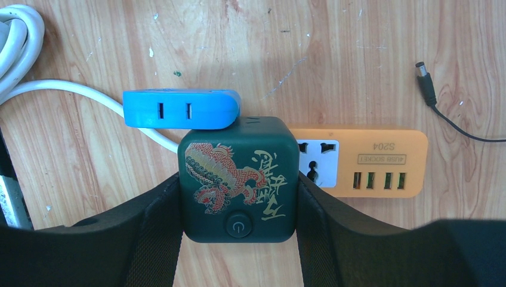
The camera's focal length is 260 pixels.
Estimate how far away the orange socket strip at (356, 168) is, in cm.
18.7
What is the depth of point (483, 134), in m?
0.201
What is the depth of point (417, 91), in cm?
19.6
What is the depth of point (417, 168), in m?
0.178
